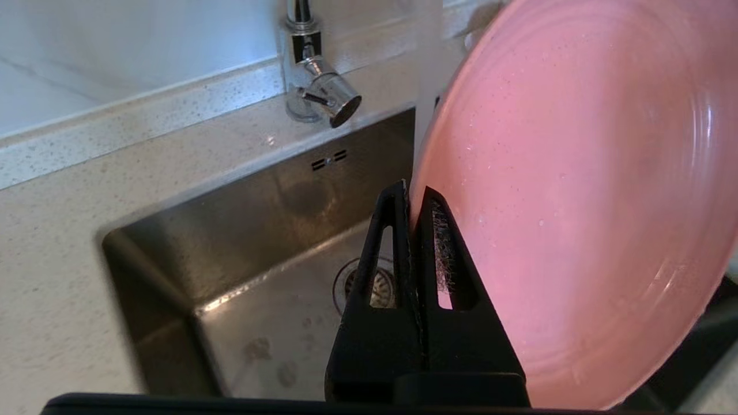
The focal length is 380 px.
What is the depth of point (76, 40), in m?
0.317
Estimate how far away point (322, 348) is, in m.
0.494
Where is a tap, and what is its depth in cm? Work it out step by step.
Position in the image: (319, 88)
Edges: (282, 27), (336, 127)
Size in pixels = sqrt((336 - 282)^2 + (127 - 27)^2) = 114 px
Real size ≈ 10.8 cm
Distance from the camera = focal length * real size / size in pixels = 380 * 10.8 / 114 = 36.0 cm
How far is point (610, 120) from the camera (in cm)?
17.1
